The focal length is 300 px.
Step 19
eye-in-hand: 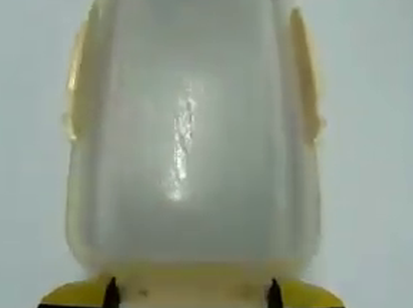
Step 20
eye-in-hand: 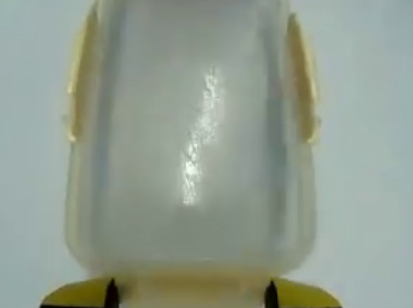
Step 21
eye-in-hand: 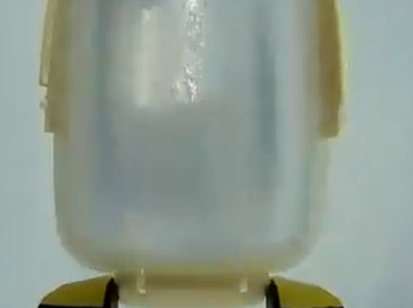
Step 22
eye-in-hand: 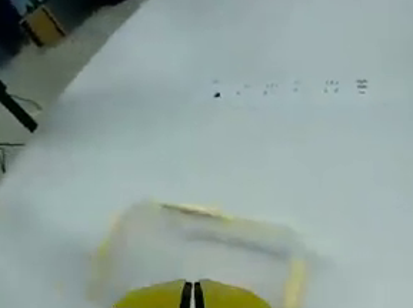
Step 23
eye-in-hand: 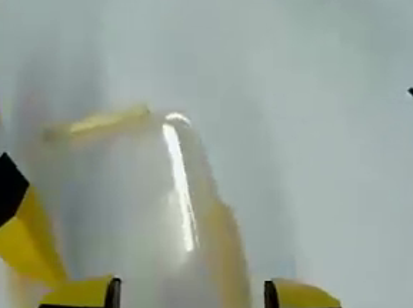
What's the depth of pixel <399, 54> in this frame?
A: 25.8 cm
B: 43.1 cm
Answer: A
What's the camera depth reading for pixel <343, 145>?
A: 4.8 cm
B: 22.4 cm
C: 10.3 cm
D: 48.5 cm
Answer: B
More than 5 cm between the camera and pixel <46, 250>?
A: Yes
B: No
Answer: A
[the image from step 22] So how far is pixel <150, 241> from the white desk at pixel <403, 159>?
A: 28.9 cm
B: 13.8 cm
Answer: A
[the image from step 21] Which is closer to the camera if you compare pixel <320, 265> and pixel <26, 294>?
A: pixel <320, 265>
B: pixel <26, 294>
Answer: B
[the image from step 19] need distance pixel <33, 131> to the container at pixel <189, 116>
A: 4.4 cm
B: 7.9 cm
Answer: B
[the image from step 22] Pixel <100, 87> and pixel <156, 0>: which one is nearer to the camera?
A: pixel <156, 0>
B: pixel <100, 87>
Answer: B
